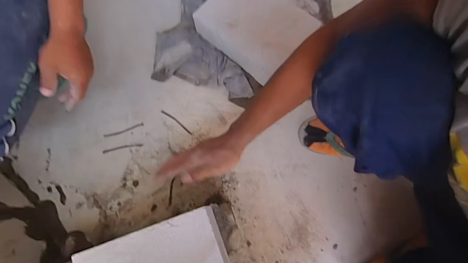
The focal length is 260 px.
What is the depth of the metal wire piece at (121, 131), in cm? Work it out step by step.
Edges: (103, 137), (143, 124)
True span ≈ 10.3 cm
Apparent span = sqrt((143 - 103)^2 + (137 - 124)^2) = 42 px
Distance from the camera = focal length * true span / apparent span = 260 * 10.3 / 42 = 63.8 cm
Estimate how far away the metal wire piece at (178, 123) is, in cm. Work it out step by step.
Edges: (161, 110), (192, 134)
True span ≈ 10.3 cm
Apparent span = sqrt((192 - 161)^2 + (134 - 110)^2) = 39 px
Distance from the camera = focal length * true span / apparent span = 260 * 10.3 / 39 = 68.7 cm
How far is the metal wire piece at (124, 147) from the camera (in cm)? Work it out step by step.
Edges: (102, 151), (142, 143)
True span ≈ 10.4 cm
Apparent span = sqrt((142 - 102)^2 + (151 - 143)^2) = 41 px
Distance from the camera = focal length * true span / apparent span = 260 * 10.4 / 41 = 66.0 cm
